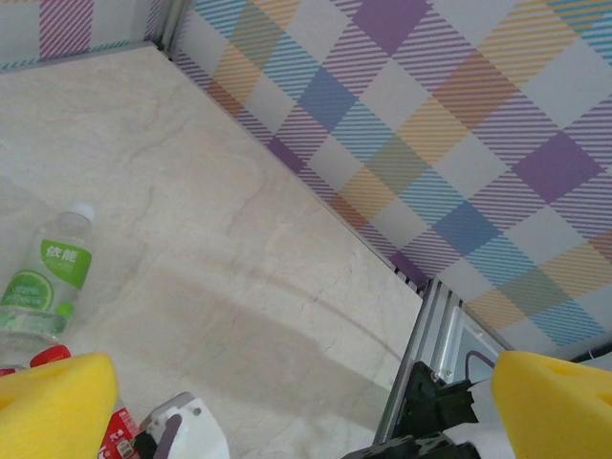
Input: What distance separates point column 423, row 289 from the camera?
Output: Roughly 0.758 m.
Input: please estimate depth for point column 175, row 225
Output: That's 0.517 m.
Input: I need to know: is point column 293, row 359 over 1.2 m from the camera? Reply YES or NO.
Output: NO
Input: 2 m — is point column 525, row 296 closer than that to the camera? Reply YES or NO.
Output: YES
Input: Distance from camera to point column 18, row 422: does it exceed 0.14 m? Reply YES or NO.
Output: NO
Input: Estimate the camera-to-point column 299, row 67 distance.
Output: 0.678 m or so.
